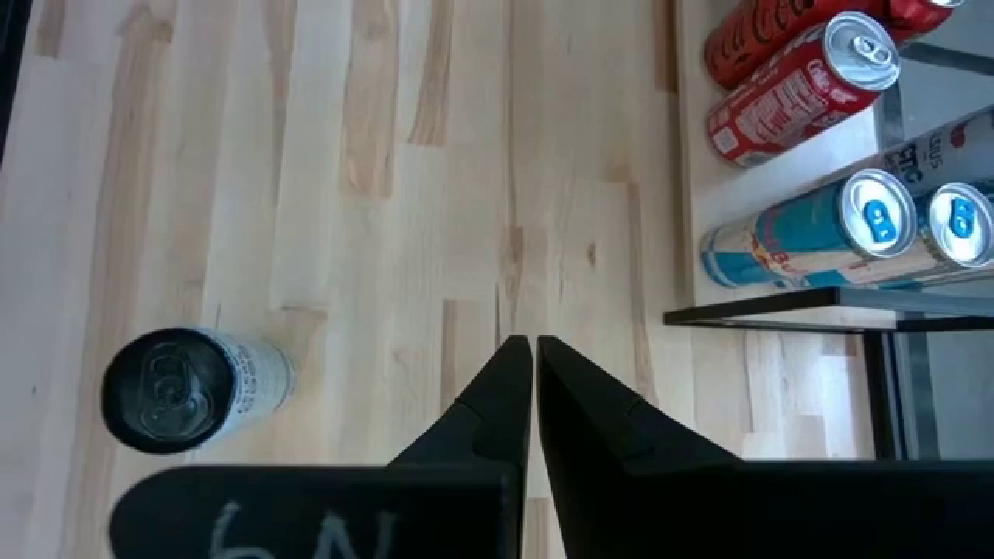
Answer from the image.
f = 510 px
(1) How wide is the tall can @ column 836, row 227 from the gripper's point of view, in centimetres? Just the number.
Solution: 4.9
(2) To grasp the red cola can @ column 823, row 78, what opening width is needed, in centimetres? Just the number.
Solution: 6.1
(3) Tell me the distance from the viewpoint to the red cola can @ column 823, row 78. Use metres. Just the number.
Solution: 0.318
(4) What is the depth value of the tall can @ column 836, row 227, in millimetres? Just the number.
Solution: 286
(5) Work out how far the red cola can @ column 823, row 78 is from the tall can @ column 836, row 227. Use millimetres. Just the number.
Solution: 104
